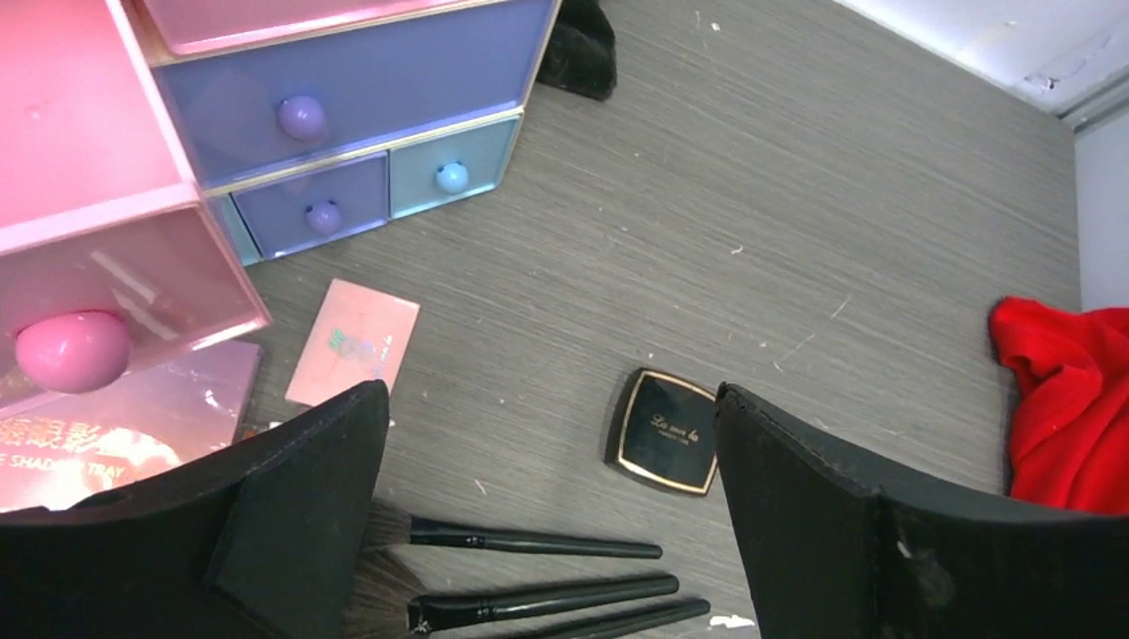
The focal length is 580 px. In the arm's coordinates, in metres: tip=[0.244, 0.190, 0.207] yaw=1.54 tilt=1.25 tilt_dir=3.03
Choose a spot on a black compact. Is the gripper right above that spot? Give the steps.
Black compact: pixel (661, 438)
Spot straight below the gripper: (470, 476)
Error right in the picture ≈ 0.109 m
Error up in the picture ≈ 0.023 m
Picture right, in the arm's axes = (cos(yaw), sin(yaw)) = (cos(1.54), sin(1.54)) = (0.031, 1.000)
Picture up, in the arm's axes = (-sin(yaw), cos(yaw)) = (-1.000, 0.031)
Move = error right × picture right + error up × picture up = 0.109 × (0.031, 1.000) + 0.023 × (-1.000, 0.031) = (-0.020, 0.110) m
New position = tip + move = (0.244, 0.190) + (-0.020, 0.110) = (0.224, 0.300) m
Distance to move = √((-0.020)² + 0.110²) = 0.112 m
Lined up (within 0.02 m)? 0.112 ≥ 0.02, so no
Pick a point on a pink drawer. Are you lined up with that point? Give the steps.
Pink drawer: pixel (127, 292)
Spot straight below the gripper: (470, 476)
Error right in the picture ≈ -0.093 m
Error up in the picture ≈ 0.013 m
Picture right, in the arm's axes = (cos(yaw), sin(yaw)) = (cos(1.54), sin(1.54)) = (0.031, 1.000)
Picture up, in the arm's axes = (-sin(yaw), cos(yaw)) = (-1.000, 0.031)
Move = error right × picture right + error up × picture up = -0.093 × (0.031, 1.000) + 0.013 × (-1.000, 0.031) = (-0.016, -0.093) m
New position = tip + move = (0.244, 0.190) + (-0.016, -0.093) = (0.228, 0.097) m
Distance to move = √((-0.016)² + (-0.093)²) = 0.094 m
Lined up (within 0.02 m)? 0.094 ≥ 0.02, so no
